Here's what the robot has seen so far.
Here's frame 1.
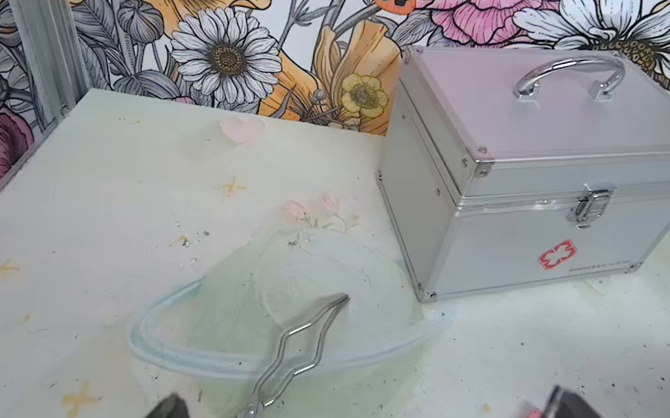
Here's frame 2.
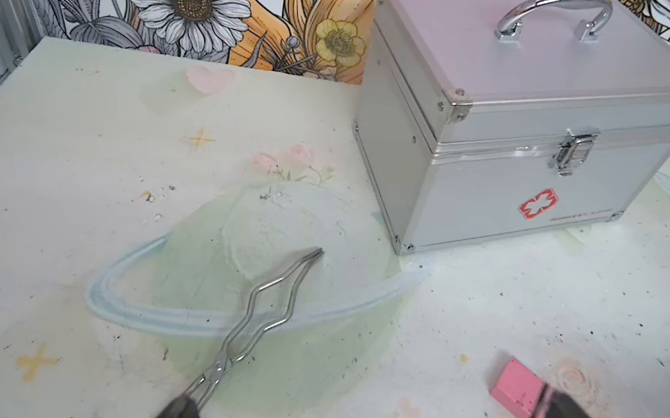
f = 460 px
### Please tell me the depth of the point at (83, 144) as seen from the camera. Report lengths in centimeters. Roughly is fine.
45

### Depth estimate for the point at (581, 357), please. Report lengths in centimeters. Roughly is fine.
37

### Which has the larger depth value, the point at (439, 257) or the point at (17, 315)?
point at (439, 257)

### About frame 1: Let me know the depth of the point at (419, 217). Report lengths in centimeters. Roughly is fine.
42

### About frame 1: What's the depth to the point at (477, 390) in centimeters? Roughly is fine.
38

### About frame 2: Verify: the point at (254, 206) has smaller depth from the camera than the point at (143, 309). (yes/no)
no

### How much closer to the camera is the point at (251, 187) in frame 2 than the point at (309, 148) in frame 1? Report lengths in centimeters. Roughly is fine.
11

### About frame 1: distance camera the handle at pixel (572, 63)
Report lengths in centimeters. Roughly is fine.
37

